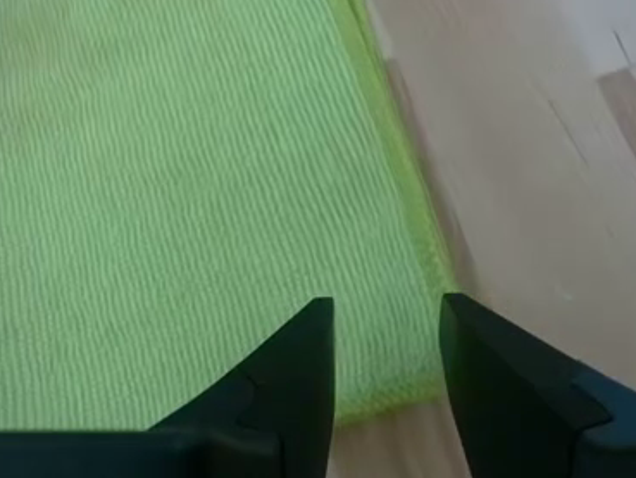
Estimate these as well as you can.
range to the surface at 598,145: 13.1cm.
the surface at 385,119 distance to camera: 14.6cm.
the surface at 247,375 ↔ the surface at 59,233 distance: 11.3cm.
the surface at 262,397 depth estimate: 6.6cm.
deeper object, the surface at 164,163 vs the surface at 247,375: The surface at 164,163.
Euclidean the surface at 262,397–the surface at 598,145: 10.7cm.
